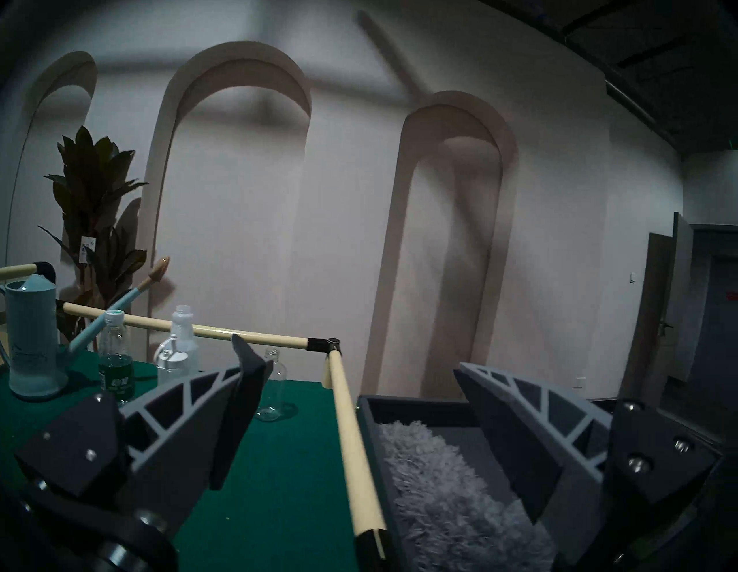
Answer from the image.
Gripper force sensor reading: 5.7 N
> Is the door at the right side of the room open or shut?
The door is open.
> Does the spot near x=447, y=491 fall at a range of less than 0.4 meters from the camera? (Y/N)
Y
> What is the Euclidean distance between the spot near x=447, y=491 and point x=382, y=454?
0.11 meters
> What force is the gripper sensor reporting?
The gripper force sensor reports 5.7 N.
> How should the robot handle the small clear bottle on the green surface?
Grip it gently and keep it upright.
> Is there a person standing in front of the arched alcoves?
No, nobody is standing there.
